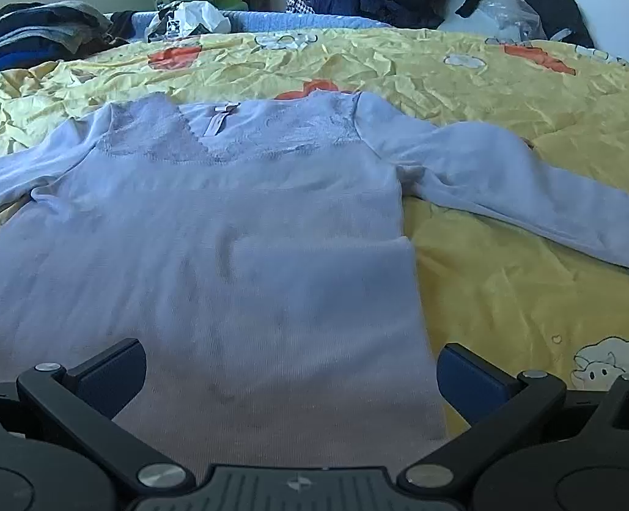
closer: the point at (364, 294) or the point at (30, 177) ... point at (364, 294)
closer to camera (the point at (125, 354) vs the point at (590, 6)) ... point at (125, 354)
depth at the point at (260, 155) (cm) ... 36.4
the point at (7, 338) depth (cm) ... 21.5
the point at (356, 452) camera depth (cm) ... 17.0
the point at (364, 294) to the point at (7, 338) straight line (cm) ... 20.3
